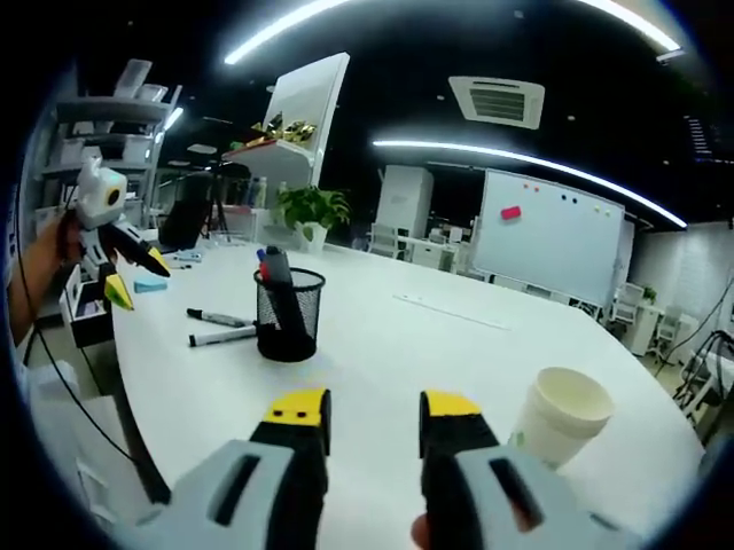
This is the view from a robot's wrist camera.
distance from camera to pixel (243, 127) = 882 mm
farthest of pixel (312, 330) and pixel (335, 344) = pixel (335, 344)
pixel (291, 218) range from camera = 1013 mm
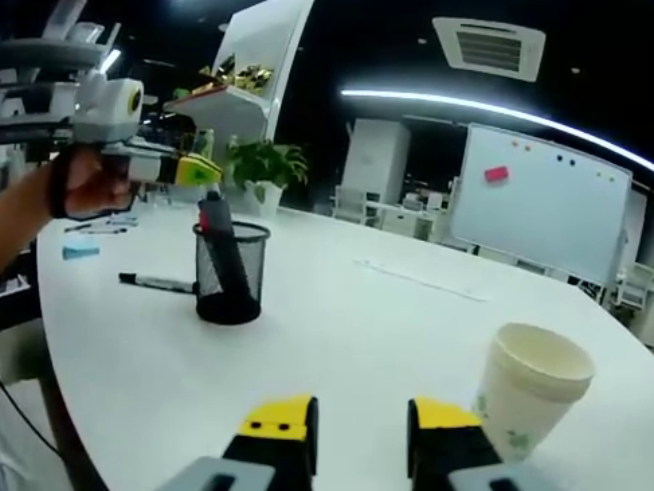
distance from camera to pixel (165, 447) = 123 mm
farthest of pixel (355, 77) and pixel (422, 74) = pixel (355, 77)
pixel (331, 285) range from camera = 458 mm
